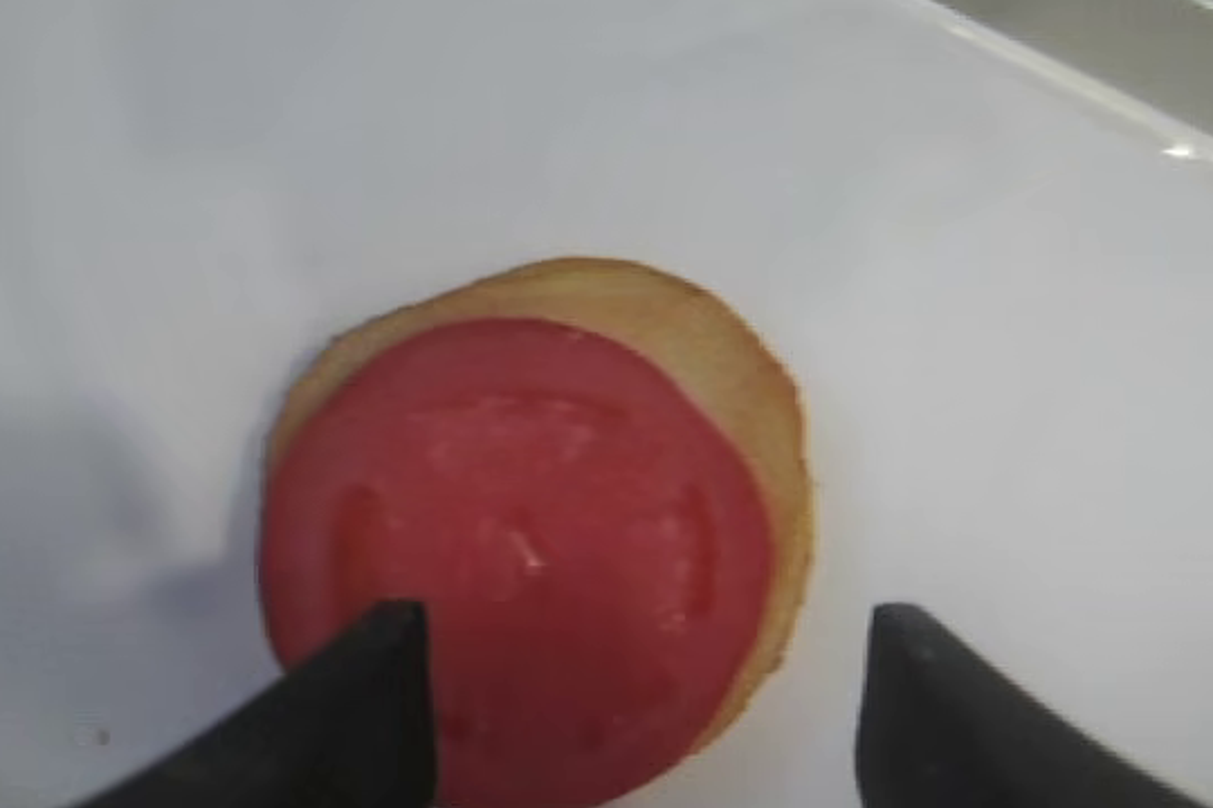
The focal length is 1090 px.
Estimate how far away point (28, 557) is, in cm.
19.7
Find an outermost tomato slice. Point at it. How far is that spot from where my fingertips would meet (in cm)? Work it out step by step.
Where the fingertips would meet: pixel (651, 684), depth ≈ 12.2 cm
Outermost tomato slice: pixel (511, 472), depth ≈ 17.2 cm
Forward = object depth − fingertip depth = 17.2 − 12.2 = 5.0 cm
Right of the fingertips ≈ -2.2 cm
Down from the fingertips ≈ -2.3 cm
Distance = √(forward² + right² + down²) = √(5.0² + (-2.2)² + (-2.3)²) = 5.9 cm
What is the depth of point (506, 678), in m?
0.174
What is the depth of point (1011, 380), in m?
0.205
